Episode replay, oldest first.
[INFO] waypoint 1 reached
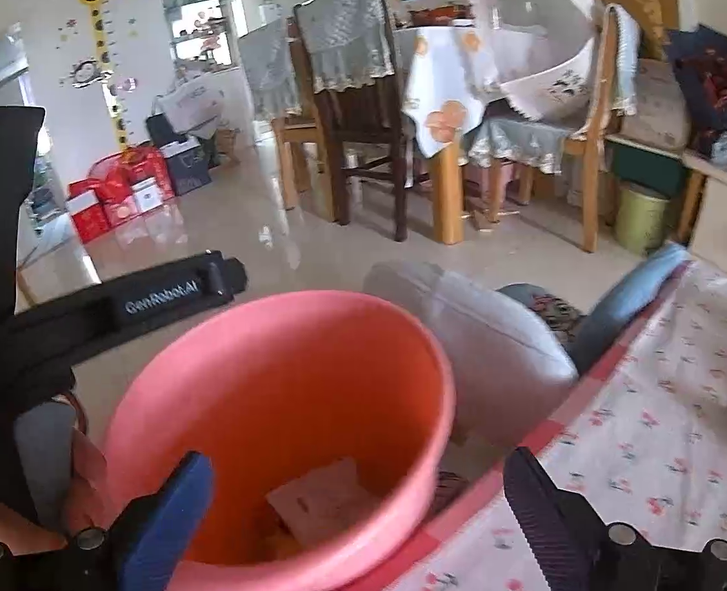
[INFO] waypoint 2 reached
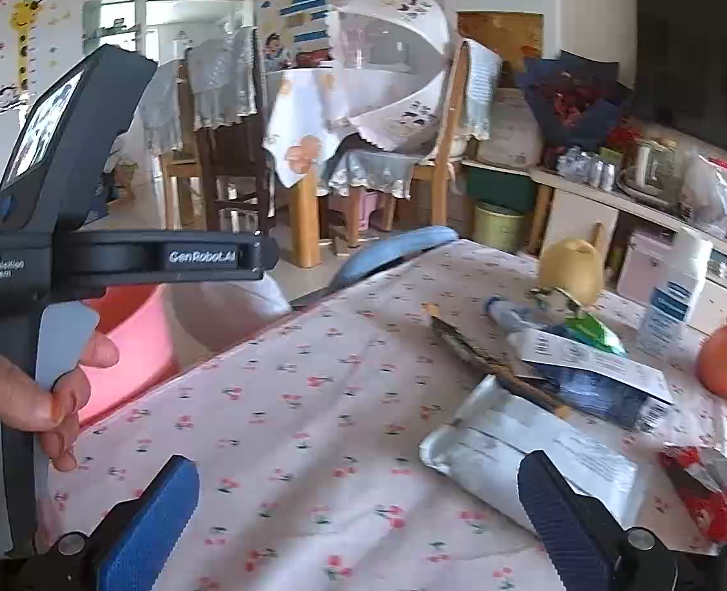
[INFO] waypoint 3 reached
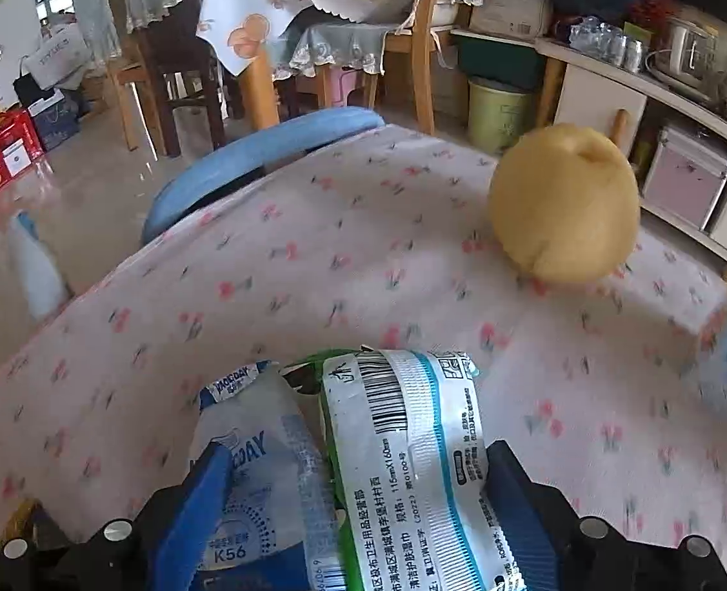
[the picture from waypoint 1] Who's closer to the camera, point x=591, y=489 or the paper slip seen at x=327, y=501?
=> point x=591, y=489
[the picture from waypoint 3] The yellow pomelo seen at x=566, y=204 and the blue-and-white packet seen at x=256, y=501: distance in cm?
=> 16.0
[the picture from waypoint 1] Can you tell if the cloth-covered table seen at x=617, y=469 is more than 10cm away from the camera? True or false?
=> true
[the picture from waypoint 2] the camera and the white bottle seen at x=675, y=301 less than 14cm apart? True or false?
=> false
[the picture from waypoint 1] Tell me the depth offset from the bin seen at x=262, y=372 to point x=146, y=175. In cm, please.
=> 210.6
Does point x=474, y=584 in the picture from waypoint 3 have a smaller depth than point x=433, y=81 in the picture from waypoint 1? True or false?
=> true
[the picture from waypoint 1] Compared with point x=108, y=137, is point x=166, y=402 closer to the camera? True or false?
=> true
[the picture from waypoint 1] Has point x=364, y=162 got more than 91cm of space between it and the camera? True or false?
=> true
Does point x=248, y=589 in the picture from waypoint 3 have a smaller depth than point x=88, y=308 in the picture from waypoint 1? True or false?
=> true
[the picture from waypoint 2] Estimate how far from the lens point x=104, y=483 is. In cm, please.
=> 19.6
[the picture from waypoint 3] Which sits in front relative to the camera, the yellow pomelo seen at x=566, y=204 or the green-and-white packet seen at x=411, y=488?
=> green-and-white packet
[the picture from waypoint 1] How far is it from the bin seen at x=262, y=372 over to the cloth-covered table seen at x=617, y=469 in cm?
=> 27.1
